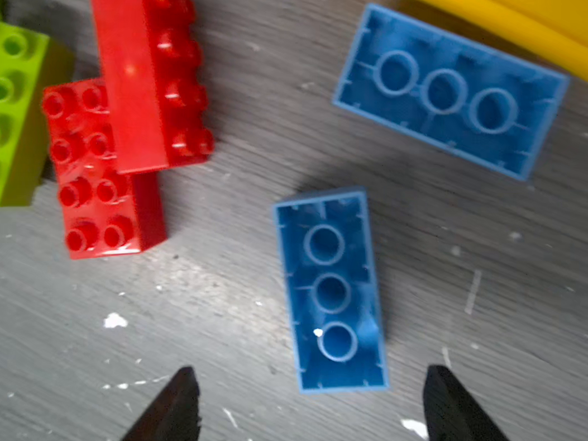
Operator: After mirroring the image left-to-right, is the blue brick at [444, 89] on the right or left side?
1: right
2: left
Robot: 2
Operator: If I poke the blue brick at [444, 89] on its right side, will it slide toward the centre of the photo?
1: yes
2: no
Robot: 1
